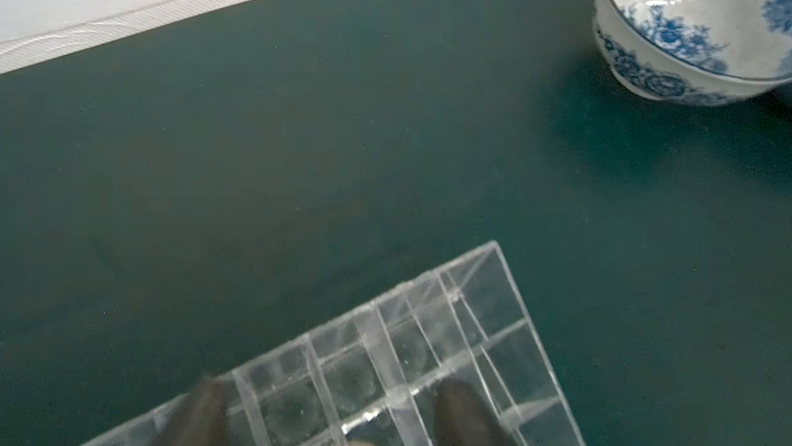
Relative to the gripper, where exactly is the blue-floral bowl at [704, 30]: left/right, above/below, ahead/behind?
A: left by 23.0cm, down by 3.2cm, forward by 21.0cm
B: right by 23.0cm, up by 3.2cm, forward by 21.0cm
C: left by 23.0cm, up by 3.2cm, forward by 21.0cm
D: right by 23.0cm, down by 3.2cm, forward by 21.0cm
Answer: B: right by 23.0cm, up by 3.2cm, forward by 21.0cm
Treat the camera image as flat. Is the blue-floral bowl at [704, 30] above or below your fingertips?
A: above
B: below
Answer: A: above
